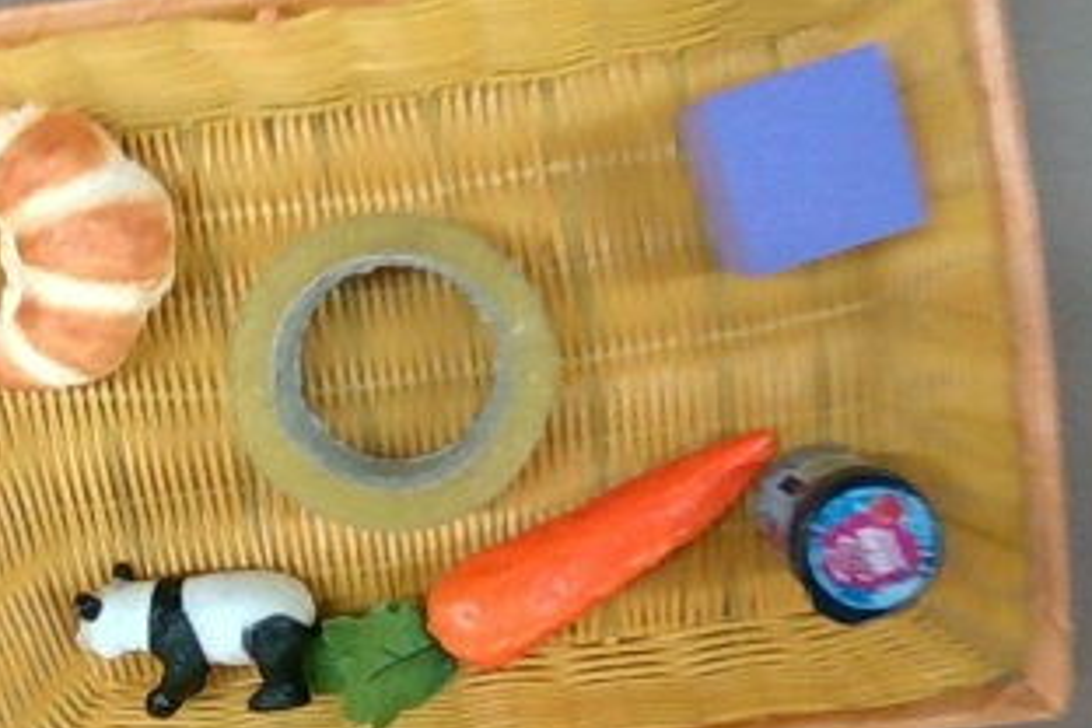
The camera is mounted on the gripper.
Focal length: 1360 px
If a person looks straight into the lens, is the croissant on their left side relative to the tape? Answer: No.
From the camera's view, to catch the tape before it topples sideways into the croissant, put the support on its right or left side? Answer: Left.
Pushing it away from the image centre, which direction does the block near 803,159 go: left or right? Answer: Right.
If the robot collected items in top-down order as shown in the photo, which of the croissant or the tape would be collected earlier? Answer: The croissant.
If a gripper is opened to exactly fit the basket near 502,89 and then used on the block near 803,159, would the opening be too narrow or too wide? Answer: Too wide.
False or true: the block near 803,159 is not larger than the basket near 502,89 in real life? Answer: True.
